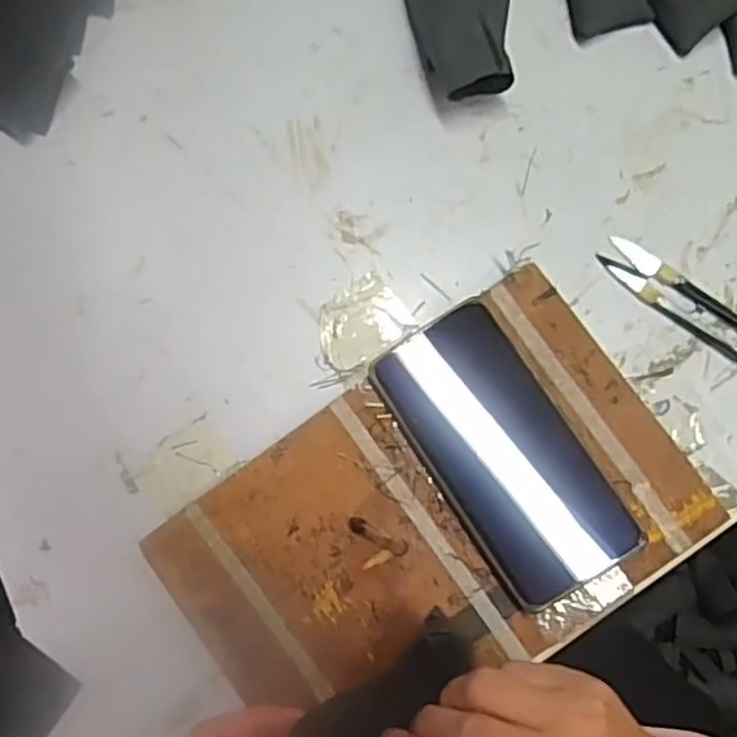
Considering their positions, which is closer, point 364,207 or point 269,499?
point 269,499

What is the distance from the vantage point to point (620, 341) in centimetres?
43.1

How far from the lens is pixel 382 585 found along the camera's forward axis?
390 mm

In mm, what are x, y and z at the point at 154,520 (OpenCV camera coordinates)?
(-125, 89, 415)

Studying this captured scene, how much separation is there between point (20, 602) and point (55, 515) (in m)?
0.054

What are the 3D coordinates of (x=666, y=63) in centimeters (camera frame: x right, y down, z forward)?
(16.9, -16.8, 46.9)

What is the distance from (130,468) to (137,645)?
0.103 meters

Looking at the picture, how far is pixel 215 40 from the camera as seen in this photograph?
0.497 m

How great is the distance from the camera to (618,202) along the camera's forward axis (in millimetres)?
452

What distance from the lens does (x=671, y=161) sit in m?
0.456

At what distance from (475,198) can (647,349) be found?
5.19 inches

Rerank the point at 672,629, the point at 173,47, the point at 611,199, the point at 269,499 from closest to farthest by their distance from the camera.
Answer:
the point at 269,499 → the point at 611,199 → the point at 173,47 → the point at 672,629

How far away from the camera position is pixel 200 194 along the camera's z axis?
18.54 inches

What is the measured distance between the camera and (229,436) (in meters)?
0.427

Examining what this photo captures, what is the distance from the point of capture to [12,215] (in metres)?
0.475

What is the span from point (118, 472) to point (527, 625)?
0.248m

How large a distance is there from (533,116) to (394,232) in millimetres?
104

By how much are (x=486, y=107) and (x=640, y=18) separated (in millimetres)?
98

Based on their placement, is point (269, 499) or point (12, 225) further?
point (12, 225)

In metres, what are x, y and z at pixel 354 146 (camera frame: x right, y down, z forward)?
(-0.010, -0.126, 0.468)

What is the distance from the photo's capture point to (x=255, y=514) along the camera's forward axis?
401mm

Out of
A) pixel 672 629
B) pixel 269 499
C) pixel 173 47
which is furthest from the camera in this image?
pixel 672 629
